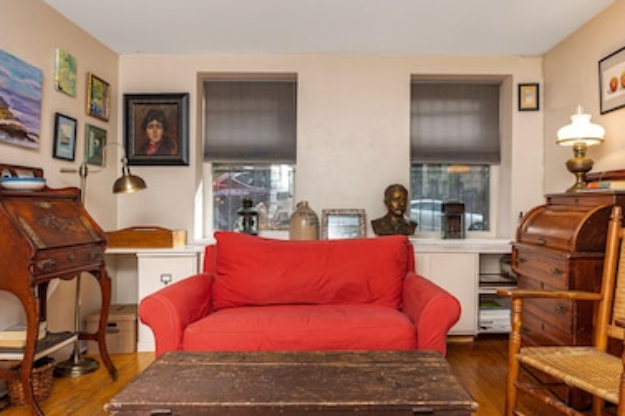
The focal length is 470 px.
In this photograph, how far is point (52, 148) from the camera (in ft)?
10.7

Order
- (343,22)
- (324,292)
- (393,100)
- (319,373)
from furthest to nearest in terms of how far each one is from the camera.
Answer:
(393,100) → (343,22) → (324,292) → (319,373)

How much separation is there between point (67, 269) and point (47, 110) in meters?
1.25

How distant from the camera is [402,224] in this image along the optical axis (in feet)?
13.7

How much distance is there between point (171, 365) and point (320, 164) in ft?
9.22

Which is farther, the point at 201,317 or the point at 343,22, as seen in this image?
the point at 343,22

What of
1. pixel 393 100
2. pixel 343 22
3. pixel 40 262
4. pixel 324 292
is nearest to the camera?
pixel 40 262

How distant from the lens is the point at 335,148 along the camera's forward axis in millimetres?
4357

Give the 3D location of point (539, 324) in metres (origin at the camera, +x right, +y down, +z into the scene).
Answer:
(1.39, 0.70, 2.89)

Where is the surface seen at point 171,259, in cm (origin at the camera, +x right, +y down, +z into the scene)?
(-111, 40, 372)

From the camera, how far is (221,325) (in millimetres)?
2492

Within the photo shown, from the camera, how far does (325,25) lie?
3579 millimetres

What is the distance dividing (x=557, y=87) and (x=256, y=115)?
106 inches

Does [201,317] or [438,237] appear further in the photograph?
[438,237]

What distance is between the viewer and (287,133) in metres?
4.48

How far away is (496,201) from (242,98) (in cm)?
265

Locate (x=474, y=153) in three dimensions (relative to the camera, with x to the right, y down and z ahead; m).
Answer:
(1.56, -0.53, 4.49)

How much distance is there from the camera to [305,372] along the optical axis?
1740mm

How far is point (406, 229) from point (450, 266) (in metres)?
0.50

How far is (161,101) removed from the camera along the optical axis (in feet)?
14.1

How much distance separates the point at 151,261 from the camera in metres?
3.71

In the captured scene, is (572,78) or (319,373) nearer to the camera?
(319,373)

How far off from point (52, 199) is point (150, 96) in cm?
178
